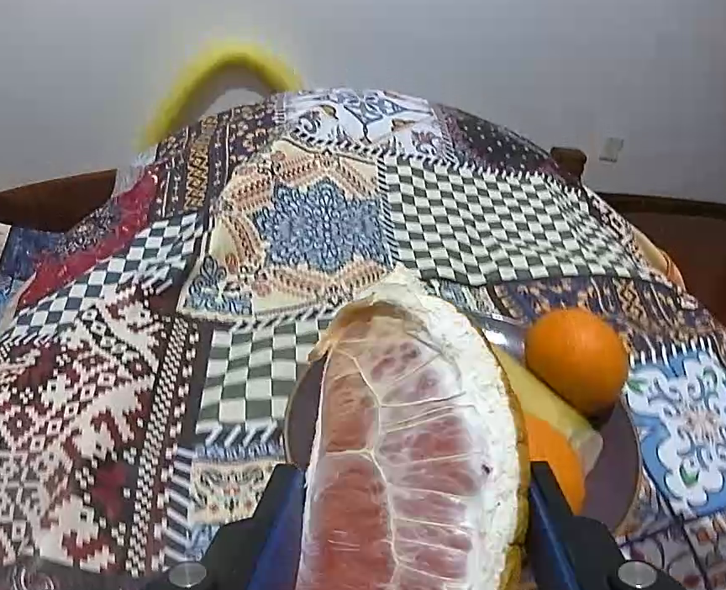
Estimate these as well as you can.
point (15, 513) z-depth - 198 mm
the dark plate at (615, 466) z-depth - 245 mm
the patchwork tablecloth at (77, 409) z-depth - 247 mm
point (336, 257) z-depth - 419 mm
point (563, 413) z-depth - 245 mm
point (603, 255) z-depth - 477 mm
